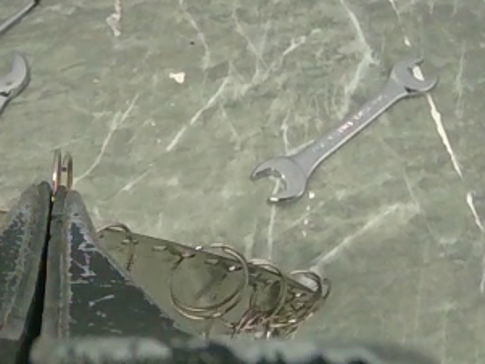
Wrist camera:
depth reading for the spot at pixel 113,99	51.8 cm.
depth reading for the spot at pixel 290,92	53.5 cm.
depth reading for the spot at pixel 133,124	50.6 cm.
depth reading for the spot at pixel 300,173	49.2 cm.
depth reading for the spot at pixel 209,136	50.8 cm.
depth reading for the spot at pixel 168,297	43.8 cm.
